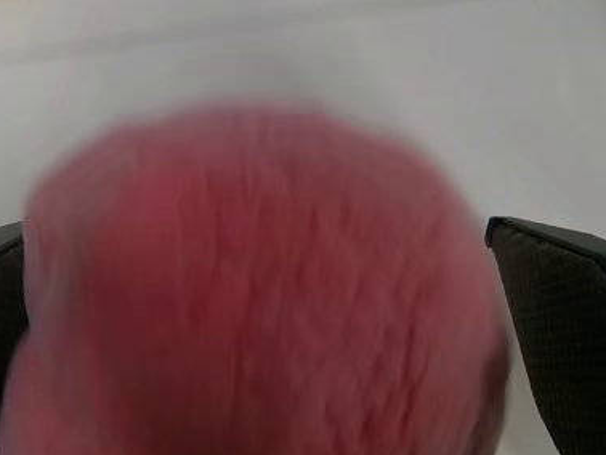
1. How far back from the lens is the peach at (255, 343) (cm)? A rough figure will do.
7 cm
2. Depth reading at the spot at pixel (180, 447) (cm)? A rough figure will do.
6 cm
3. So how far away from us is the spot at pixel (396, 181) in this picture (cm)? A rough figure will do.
8 cm
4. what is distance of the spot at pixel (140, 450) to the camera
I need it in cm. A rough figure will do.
6 cm
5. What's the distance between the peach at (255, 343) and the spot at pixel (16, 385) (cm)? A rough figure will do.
3 cm
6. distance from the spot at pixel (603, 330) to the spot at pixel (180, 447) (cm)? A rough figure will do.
5 cm
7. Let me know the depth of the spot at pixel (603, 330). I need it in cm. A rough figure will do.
8 cm
